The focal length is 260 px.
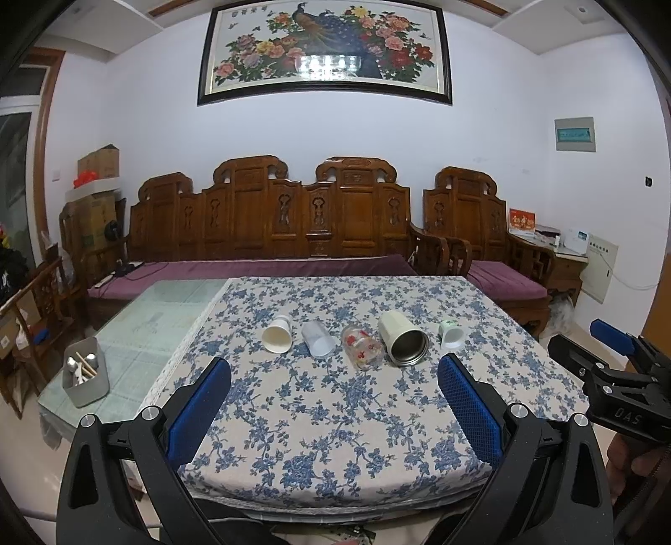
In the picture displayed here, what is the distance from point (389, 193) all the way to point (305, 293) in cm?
104.6

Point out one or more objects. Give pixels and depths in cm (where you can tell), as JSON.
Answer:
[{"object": "white paper cup", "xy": [277, 334], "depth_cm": 56.3}, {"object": "blue floral tablecloth", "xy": [335, 419], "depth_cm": 40.1}, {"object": "glass tabletop", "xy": [159, 318]}, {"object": "cream metal tumbler", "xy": [402, 338]}, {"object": "frosted plastic cup", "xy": [318, 338], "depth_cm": 59.3}]

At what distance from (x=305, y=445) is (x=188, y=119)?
6.693ft

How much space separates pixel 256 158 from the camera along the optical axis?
1.492m

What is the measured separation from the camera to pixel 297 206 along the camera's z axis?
5.183ft

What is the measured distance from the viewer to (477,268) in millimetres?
1405

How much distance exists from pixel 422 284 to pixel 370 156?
1.024m

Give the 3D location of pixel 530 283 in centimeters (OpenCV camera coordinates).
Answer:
(114.1, -0.8, 119.0)

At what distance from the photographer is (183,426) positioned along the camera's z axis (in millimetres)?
67

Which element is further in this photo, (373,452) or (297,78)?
(297,78)

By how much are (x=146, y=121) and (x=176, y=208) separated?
0.849m

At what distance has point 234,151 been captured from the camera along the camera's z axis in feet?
4.858

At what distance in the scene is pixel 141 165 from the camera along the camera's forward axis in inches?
56.82

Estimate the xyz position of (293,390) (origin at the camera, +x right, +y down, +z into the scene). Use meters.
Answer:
(-0.081, 0.204, 0.465)

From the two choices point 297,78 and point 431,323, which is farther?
point 297,78

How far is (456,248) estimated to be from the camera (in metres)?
1.158

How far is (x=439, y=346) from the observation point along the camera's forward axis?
1.935 feet

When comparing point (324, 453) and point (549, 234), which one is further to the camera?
point (549, 234)
